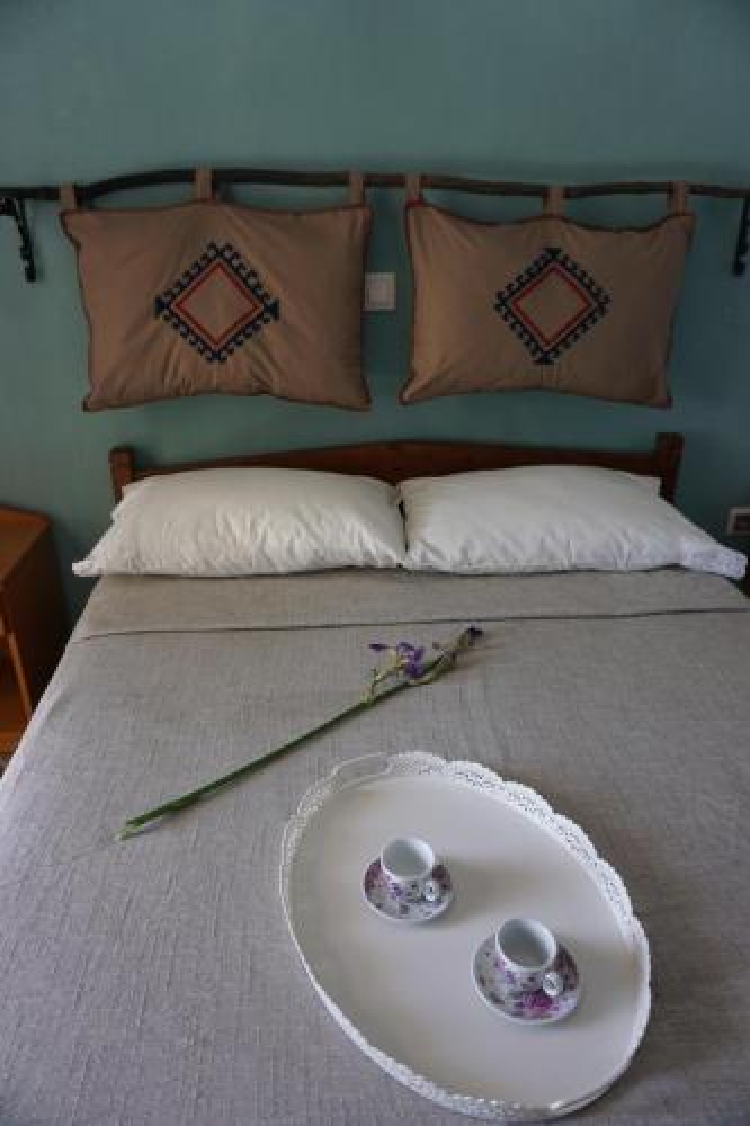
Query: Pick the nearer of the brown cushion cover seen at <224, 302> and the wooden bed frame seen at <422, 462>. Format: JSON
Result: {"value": "brown cushion cover"}
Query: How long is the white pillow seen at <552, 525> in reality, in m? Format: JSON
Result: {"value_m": 0.72}
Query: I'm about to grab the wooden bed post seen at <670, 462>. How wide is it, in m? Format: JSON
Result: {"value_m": 0.07}
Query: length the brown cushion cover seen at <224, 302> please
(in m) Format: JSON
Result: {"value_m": 0.57}
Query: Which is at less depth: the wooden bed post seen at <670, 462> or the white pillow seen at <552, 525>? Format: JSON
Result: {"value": "white pillow"}
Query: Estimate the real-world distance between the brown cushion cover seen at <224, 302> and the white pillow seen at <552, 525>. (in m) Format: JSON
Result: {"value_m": 0.83}
